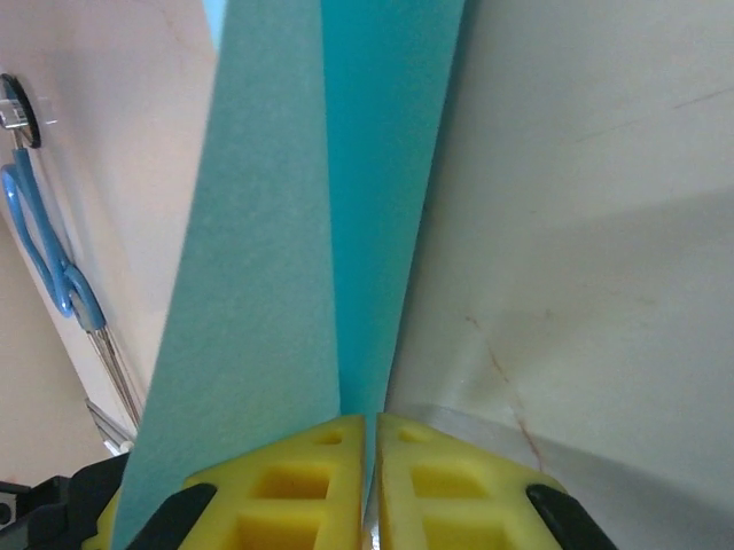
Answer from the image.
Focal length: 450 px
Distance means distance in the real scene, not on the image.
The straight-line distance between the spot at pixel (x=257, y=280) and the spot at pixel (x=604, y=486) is 7.4 cm.
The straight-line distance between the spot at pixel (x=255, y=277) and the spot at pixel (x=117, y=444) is 63.0 cm.
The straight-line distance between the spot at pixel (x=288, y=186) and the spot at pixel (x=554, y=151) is 4.1 cm.
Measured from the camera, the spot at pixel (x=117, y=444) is 57.8 cm away.
